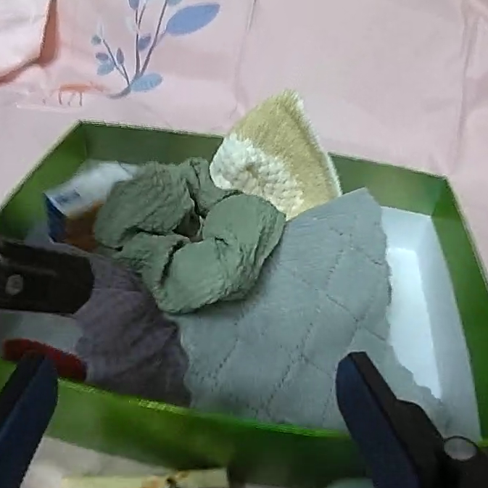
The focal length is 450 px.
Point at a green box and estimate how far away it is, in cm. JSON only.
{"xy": [92, 418], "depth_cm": 16.5}
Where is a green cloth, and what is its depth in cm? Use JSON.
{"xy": [197, 244], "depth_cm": 19.1}
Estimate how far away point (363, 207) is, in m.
0.225
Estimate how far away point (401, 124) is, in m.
0.417
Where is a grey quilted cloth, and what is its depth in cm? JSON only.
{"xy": [265, 355], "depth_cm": 19.6}
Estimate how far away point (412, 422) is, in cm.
8.1
